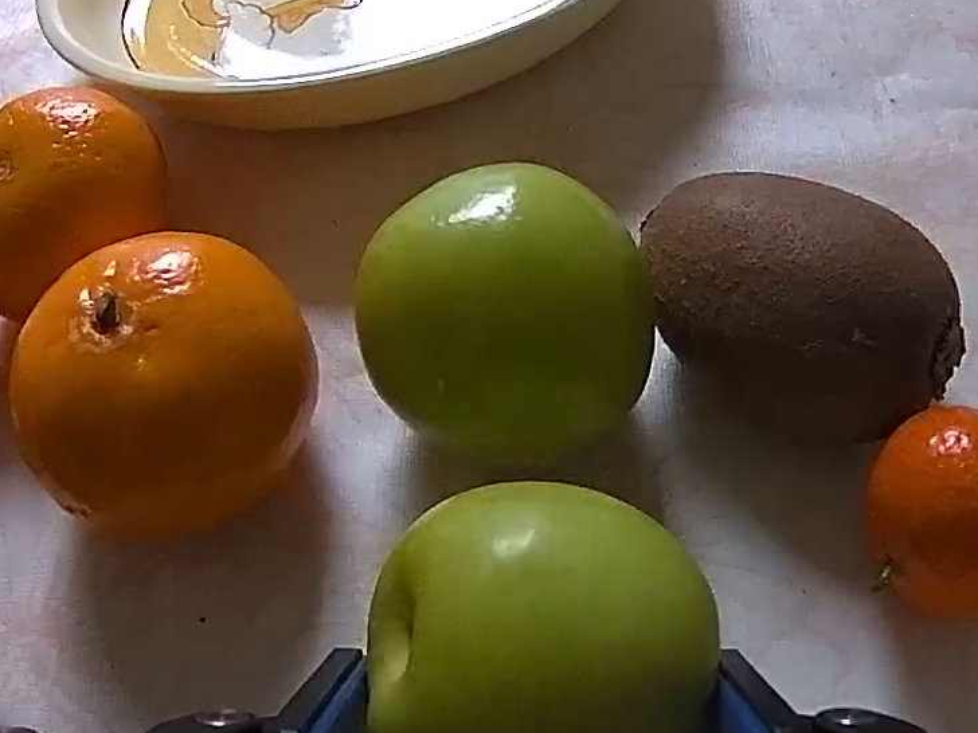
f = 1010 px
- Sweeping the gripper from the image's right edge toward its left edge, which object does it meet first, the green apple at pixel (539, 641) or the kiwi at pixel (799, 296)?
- the kiwi
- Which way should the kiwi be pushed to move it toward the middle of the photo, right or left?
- left
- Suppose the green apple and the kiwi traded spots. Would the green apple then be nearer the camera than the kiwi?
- no
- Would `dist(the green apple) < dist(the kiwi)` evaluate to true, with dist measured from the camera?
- yes
